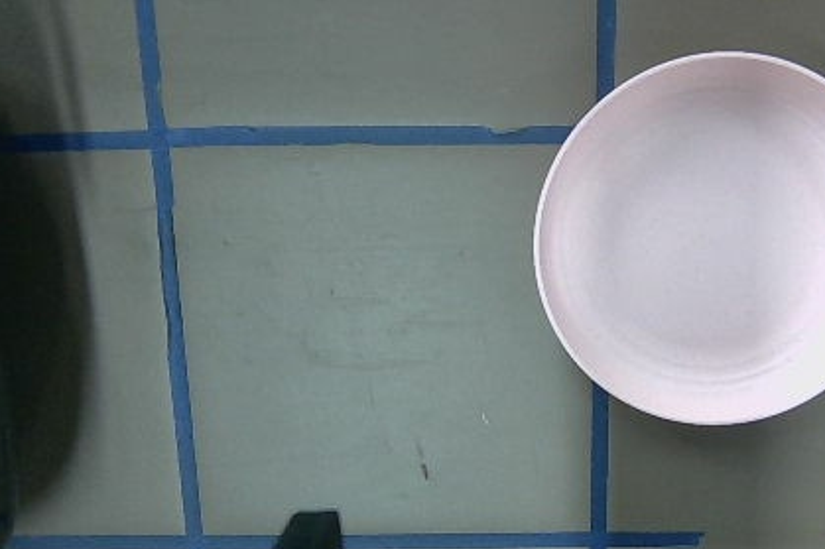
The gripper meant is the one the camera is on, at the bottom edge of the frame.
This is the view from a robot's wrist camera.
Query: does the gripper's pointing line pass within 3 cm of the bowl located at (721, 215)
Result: no
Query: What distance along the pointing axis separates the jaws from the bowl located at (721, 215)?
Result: About 35.4 cm along the axis.
